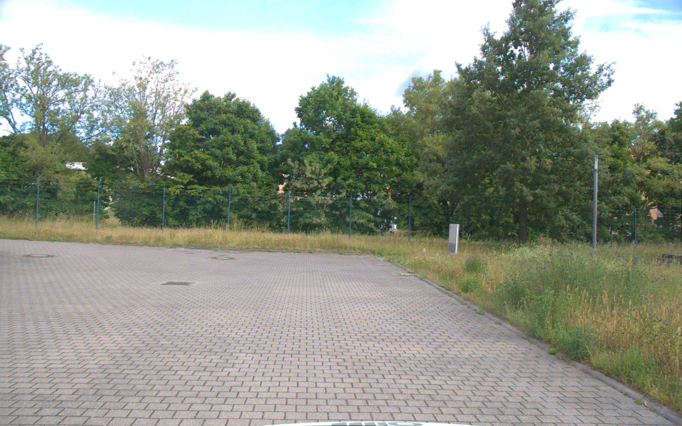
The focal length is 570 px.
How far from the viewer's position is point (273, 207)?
4101 cm

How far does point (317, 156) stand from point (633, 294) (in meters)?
34.4

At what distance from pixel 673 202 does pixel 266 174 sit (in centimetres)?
2998

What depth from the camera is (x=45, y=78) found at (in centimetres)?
3898

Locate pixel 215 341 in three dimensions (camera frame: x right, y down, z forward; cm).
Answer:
(-154, 148, 672)

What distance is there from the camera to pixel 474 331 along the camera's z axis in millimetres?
7765

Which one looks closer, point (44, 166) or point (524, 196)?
point (524, 196)

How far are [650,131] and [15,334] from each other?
4456 centimetres

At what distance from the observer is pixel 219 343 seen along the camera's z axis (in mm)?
6674

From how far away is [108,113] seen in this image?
131 ft

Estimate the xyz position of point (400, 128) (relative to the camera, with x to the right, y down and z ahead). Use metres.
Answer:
(3.94, -5.59, 41.60)

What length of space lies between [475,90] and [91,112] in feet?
95.7

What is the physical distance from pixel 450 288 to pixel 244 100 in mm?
32390

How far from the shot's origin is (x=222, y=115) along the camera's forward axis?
136 ft

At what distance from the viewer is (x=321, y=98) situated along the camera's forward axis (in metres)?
41.8

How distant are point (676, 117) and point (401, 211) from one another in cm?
2344

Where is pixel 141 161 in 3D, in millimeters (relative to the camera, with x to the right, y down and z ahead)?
(-15627, -3483, 43740)

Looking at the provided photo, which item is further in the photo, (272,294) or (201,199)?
(201,199)

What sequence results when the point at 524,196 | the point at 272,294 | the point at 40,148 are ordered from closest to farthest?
1. the point at 272,294
2. the point at 524,196
3. the point at 40,148

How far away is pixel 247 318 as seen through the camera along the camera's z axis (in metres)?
8.47

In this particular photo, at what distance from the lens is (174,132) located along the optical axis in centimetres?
4061

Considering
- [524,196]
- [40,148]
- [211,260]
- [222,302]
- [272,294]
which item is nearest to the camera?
[222,302]

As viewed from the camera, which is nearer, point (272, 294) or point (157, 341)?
point (157, 341)
